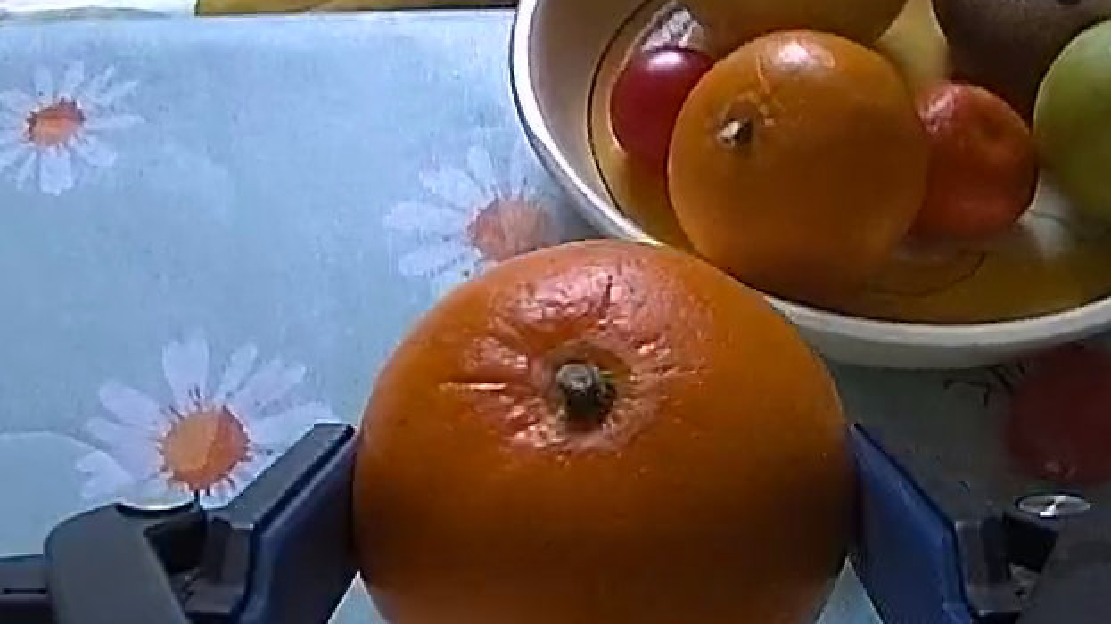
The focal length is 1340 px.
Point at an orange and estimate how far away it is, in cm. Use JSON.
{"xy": [603, 485], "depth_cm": 12.3}
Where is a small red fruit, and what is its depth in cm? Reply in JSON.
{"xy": [651, 82], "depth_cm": 33.7}
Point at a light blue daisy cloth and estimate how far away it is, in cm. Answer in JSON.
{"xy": [77, 261], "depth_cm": 33.7}
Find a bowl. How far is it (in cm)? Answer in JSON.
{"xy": [988, 284], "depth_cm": 31.9}
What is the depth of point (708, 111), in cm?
29.7
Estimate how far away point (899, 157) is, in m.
0.29
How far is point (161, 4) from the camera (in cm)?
70.7
